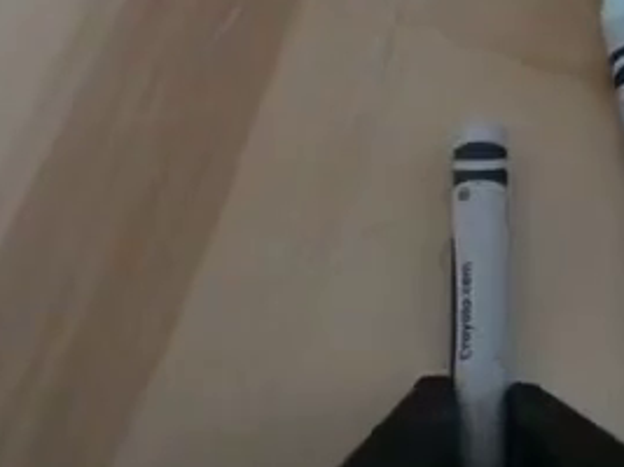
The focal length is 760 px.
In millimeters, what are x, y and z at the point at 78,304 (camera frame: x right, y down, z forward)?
(-28, 9, 96)

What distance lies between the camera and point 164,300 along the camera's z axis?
0.315ft

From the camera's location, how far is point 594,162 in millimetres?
103

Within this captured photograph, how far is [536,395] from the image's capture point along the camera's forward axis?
3.71 inches

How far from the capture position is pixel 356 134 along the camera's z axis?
0.10m

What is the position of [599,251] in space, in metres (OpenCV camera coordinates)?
(0.038, 0.002, 0.097)

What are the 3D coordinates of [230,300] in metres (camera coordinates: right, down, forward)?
(-0.010, 0.008, 0.096)

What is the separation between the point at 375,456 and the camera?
7.8cm

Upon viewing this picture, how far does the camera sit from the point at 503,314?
0.09 meters

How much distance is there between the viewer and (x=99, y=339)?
0.311 feet

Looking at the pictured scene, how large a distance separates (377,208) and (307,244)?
10mm

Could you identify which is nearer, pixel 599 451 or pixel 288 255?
pixel 599 451

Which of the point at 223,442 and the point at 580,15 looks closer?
the point at 223,442

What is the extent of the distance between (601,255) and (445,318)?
23 millimetres

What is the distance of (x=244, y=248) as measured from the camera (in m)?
0.10

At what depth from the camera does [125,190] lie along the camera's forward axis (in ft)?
0.33

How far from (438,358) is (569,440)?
0.73 inches

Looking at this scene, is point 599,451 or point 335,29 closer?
point 599,451

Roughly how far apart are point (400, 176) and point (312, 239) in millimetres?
15
